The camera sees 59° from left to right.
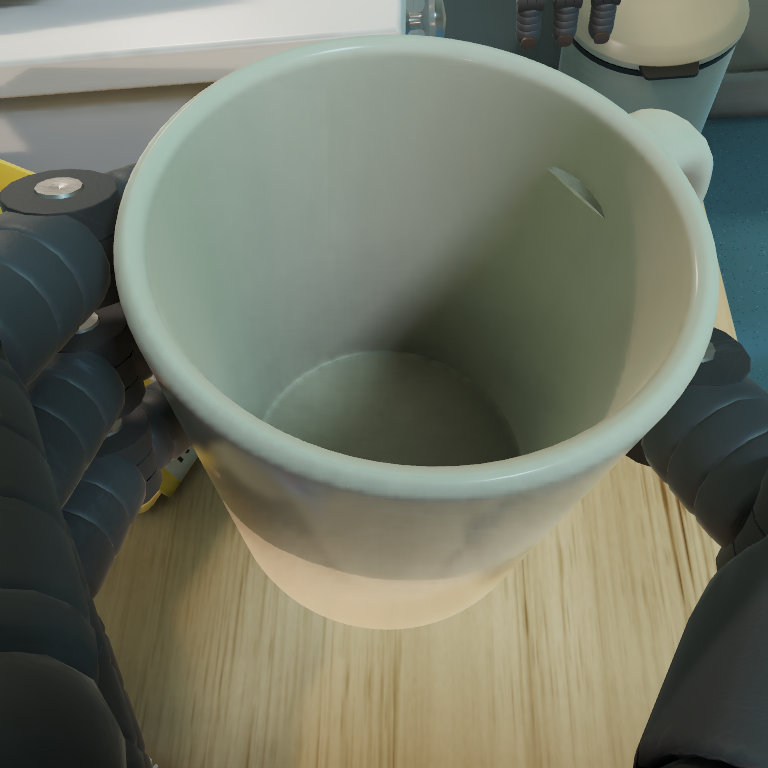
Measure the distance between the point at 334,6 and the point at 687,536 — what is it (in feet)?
0.944

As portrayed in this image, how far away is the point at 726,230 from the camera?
1.199m

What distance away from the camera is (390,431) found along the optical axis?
172 millimetres

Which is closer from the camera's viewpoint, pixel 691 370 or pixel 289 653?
pixel 691 370

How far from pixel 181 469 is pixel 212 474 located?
18.4 centimetres

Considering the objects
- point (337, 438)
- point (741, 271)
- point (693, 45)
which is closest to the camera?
point (337, 438)

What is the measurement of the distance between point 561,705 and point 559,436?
133mm

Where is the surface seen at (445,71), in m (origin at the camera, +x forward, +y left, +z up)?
(0.111, -0.010, 0.052)

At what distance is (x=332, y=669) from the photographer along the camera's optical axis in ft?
0.785

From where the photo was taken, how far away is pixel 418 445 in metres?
0.170

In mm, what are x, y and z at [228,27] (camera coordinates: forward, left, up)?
(330, 76, 175)

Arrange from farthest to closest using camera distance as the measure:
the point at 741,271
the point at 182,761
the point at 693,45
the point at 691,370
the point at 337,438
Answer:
the point at 741,271 > the point at 693,45 > the point at 182,761 > the point at 337,438 > the point at 691,370

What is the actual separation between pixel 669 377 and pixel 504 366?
0.280 ft

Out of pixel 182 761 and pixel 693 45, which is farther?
pixel 693 45

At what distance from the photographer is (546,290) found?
0.135 metres

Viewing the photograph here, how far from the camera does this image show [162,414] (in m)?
0.132

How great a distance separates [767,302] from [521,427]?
1.145 m

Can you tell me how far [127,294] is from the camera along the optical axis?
0.266ft

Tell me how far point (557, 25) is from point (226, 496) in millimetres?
425

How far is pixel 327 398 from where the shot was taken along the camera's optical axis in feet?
0.576

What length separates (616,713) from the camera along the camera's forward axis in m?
0.224

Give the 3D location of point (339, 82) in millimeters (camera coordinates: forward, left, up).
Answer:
(111, 7, 50)

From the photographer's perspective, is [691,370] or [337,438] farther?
[337,438]
